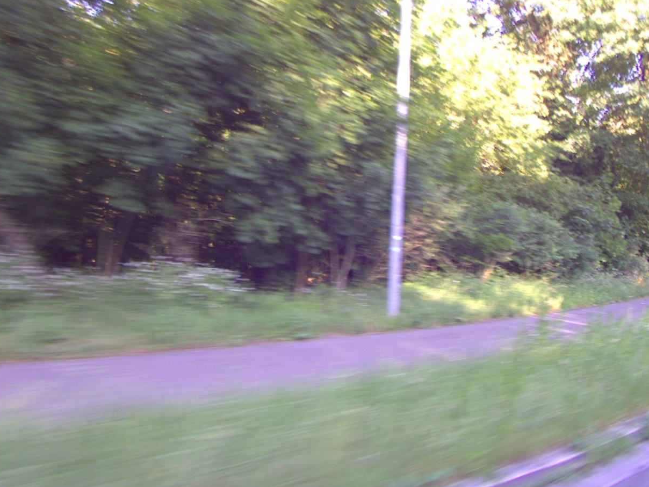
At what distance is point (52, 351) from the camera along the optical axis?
20.3 feet

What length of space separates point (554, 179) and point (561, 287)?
4.22 metres

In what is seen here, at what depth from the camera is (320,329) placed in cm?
846

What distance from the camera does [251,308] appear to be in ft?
30.2

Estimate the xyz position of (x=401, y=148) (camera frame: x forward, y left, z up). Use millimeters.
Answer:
(10055, -1422, 1713)

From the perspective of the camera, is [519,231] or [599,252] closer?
[519,231]

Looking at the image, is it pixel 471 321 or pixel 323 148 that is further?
pixel 471 321

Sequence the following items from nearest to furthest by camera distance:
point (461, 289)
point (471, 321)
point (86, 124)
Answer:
point (86, 124)
point (471, 321)
point (461, 289)

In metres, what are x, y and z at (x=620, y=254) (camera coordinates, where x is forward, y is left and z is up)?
(22.71, -12.45, -0.46)

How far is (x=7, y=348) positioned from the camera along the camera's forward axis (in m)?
5.97

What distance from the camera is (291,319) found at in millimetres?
8236

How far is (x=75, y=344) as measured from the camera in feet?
20.8

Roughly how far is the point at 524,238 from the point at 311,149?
9.82 metres

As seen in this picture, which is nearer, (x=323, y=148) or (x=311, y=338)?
(x=311, y=338)

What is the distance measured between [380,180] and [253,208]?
105 inches

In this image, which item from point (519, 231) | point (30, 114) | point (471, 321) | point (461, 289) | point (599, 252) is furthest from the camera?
point (599, 252)

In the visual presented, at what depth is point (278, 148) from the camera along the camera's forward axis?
8.71 meters

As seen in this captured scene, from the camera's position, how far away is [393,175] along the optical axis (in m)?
10.3

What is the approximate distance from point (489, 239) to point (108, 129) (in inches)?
399

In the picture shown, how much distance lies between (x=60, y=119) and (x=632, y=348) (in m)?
7.95

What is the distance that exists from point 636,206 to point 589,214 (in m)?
9.25

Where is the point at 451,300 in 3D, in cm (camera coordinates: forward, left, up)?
(1109, -262, -113)

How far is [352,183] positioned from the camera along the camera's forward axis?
10.6 m
